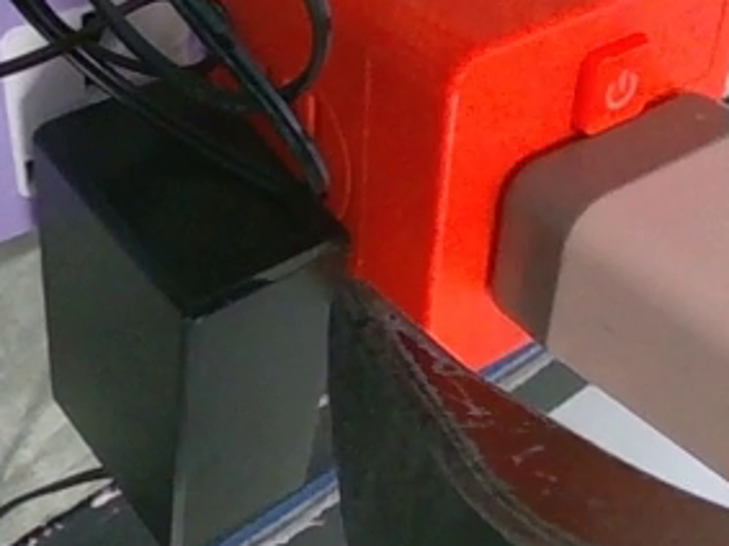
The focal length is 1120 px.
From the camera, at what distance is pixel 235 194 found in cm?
16.5

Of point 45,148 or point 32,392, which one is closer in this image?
point 45,148

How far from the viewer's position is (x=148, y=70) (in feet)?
0.535

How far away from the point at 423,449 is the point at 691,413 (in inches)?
2.43

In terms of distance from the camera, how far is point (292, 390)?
179 millimetres

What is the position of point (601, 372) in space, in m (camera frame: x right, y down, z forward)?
(0.030, 0.012, 0.153)

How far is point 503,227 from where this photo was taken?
0.158m

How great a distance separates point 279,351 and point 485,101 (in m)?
0.050

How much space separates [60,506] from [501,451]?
23.0cm

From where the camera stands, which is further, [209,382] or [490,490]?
[209,382]

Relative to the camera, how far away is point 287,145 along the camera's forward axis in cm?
15.8

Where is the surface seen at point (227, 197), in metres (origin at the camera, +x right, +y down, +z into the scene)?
(-0.021, -0.011, 0.164)

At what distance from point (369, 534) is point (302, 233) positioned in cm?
5.7

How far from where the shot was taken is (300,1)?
15.6cm

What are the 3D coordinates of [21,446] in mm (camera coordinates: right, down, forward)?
(-85, 43, 271)

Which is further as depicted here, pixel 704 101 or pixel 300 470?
pixel 300 470

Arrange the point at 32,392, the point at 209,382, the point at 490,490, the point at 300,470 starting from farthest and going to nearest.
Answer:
the point at 32,392 → the point at 300,470 → the point at 209,382 → the point at 490,490

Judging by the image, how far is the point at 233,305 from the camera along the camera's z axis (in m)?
0.154

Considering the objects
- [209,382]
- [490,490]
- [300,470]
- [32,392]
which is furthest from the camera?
[32,392]

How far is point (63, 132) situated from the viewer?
0.553ft

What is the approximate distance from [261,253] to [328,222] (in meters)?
0.012

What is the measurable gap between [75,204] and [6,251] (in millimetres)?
72

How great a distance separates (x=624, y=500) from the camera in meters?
0.081
